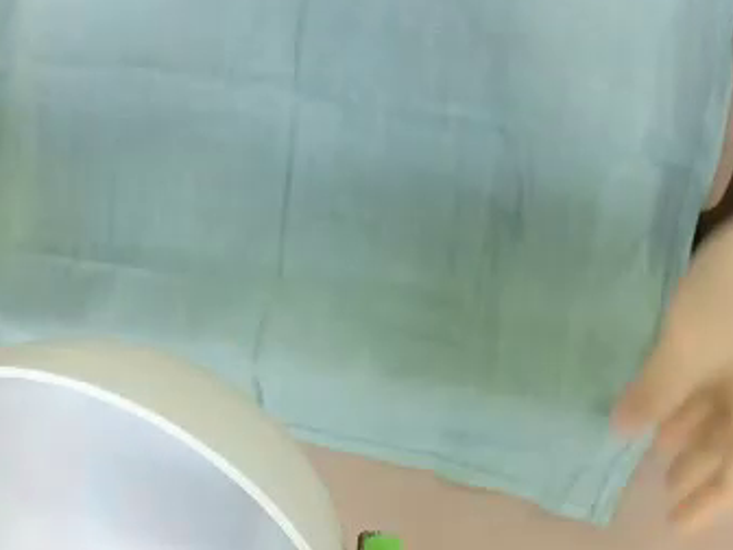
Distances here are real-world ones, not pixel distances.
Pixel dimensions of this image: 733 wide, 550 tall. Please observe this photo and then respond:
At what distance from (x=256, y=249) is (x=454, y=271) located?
100 millimetres

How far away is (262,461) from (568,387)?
27.4cm

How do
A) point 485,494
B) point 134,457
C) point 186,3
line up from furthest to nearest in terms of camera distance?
point 485,494 > point 186,3 > point 134,457

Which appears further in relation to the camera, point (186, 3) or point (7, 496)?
point (186, 3)

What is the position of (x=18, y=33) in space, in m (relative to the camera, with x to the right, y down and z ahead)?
(-0.185, -0.135, 0.389)

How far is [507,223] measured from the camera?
1.215ft

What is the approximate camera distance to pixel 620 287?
1.212 ft

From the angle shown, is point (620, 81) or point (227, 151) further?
point (227, 151)

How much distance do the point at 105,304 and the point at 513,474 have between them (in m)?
0.236

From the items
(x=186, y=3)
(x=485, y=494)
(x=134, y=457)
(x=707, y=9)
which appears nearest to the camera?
(x=134, y=457)

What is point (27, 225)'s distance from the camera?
41.1cm

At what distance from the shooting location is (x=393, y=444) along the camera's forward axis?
416 millimetres

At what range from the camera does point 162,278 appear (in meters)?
0.404

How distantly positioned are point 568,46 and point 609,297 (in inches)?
4.74

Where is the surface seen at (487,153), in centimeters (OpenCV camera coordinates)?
(5.6, -5.7, 36.4)

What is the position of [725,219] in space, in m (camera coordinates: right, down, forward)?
(0.160, -0.028, 0.330)

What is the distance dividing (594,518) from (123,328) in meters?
0.274

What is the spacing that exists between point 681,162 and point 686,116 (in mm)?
21

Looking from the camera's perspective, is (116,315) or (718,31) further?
(116,315)

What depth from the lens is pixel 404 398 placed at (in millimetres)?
395

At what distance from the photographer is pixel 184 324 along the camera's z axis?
0.400 meters

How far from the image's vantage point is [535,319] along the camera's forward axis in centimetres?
38.2

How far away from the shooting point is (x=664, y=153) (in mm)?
349
